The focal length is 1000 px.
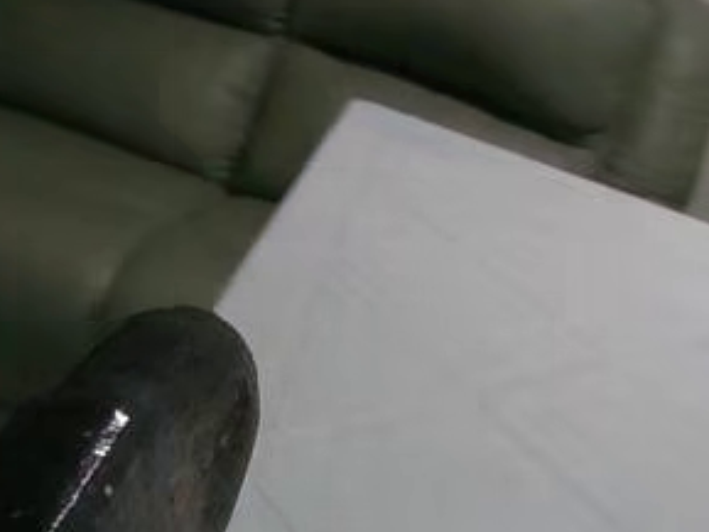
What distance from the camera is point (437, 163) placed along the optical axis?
0.673m

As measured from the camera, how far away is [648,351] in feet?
1.537

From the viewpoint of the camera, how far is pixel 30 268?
1.001 metres

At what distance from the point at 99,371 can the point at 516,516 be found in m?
0.229

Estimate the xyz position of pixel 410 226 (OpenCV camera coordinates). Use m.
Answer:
(0.032, -0.021, 0.533)

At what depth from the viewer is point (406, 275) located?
1.498 ft

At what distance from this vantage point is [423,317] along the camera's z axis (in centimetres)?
41.8

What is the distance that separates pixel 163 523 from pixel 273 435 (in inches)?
8.47

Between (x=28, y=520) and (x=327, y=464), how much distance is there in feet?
0.732

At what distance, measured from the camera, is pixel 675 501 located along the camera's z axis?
33.2 cm

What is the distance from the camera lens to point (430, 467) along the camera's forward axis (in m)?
0.303

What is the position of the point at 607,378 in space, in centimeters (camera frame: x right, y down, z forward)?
(11.1, 4.9, 42.0)

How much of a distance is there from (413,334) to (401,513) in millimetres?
128

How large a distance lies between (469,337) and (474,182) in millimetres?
263

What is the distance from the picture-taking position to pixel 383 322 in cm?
39.9

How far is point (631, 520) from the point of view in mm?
310

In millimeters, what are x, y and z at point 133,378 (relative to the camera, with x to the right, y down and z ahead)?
(-17, 9, 83)

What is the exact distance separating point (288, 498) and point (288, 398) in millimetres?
55
